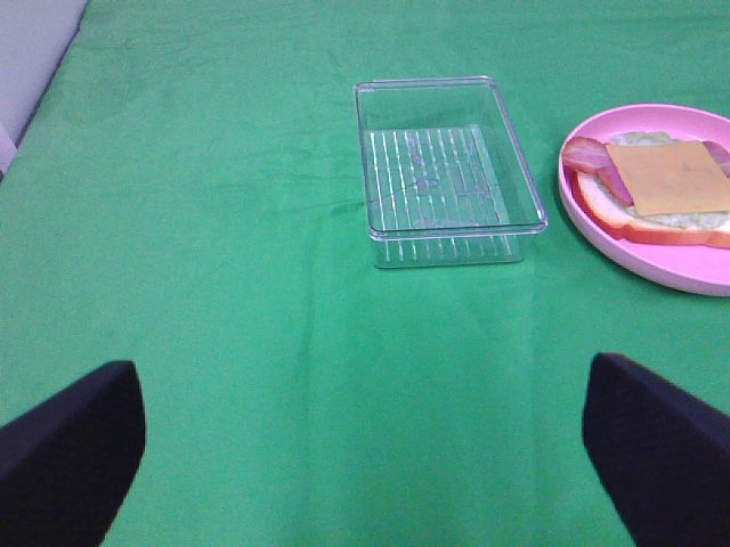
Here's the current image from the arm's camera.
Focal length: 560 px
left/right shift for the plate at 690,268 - right by 10 in
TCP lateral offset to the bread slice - right by 8 in
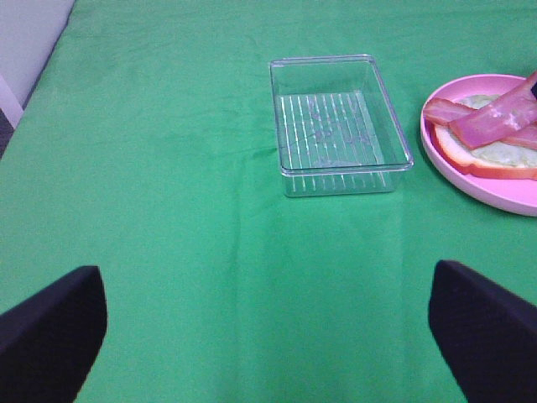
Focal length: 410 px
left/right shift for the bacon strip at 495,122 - right by 10 in
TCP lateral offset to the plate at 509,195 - right by 10 in
